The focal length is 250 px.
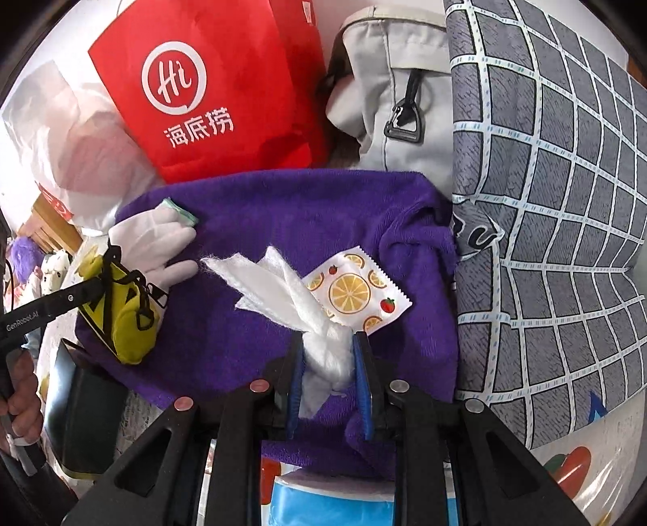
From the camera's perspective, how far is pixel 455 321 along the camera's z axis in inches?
5.00

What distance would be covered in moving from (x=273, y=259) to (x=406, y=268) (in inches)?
3.22

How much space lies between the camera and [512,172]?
0.11 meters

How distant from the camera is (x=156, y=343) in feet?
0.56

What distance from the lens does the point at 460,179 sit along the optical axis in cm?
12.0

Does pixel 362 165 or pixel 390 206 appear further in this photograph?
pixel 362 165

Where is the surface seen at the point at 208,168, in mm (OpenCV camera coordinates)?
(-137, -122, 241)

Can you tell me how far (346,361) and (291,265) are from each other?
0.353ft

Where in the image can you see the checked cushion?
(546, 227)

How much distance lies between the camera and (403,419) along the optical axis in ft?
0.20

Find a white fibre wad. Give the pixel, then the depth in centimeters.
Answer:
(324, 348), 10.3 centimeters

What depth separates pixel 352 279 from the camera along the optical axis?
0.17 metres

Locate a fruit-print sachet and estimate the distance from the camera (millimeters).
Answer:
(356, 291), 160 millimeters

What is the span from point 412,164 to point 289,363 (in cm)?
17.6

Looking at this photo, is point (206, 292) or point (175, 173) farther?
point (175, 173)

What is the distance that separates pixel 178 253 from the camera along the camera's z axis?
212 mm

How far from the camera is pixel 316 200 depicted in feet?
0.70

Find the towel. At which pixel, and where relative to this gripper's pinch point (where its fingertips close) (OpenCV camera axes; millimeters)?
(283,211), offset (-43, -95, 91)

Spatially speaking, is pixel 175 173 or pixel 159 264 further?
pixel 175 173

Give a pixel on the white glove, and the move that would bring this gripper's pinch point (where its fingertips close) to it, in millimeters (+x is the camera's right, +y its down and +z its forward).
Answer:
(158, 239), offset (-170, -72, 73)

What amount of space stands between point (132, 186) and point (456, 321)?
1.325 feet

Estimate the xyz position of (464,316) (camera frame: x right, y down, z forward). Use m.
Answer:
(0.076, 0.023, 0.124)
